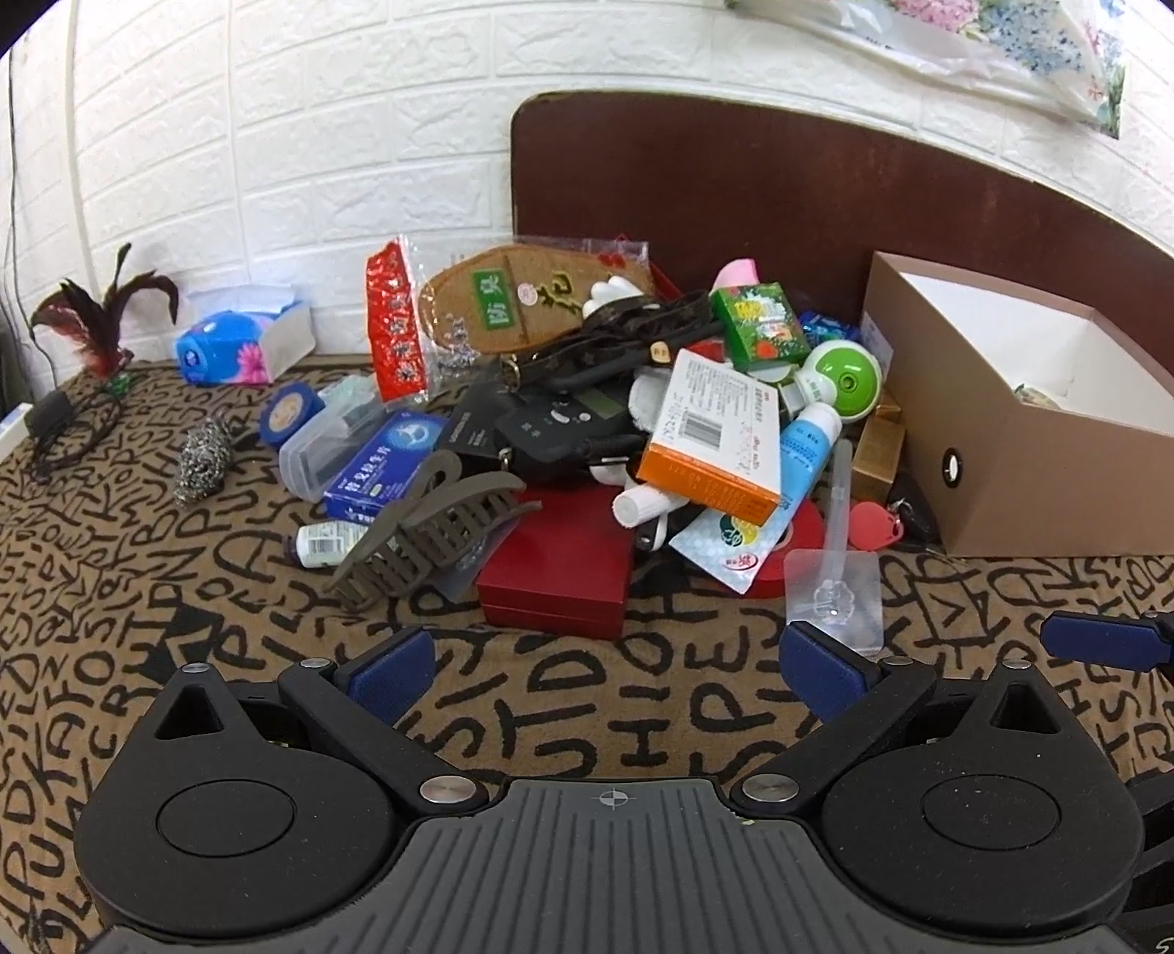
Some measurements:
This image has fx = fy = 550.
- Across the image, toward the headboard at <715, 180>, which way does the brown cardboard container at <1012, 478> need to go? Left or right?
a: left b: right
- a
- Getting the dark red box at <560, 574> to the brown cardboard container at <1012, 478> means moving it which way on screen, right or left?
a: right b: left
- a
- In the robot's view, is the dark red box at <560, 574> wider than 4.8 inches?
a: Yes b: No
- b
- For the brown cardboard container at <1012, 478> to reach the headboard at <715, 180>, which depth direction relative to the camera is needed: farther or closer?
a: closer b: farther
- b
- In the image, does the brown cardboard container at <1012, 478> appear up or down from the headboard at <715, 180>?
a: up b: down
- b
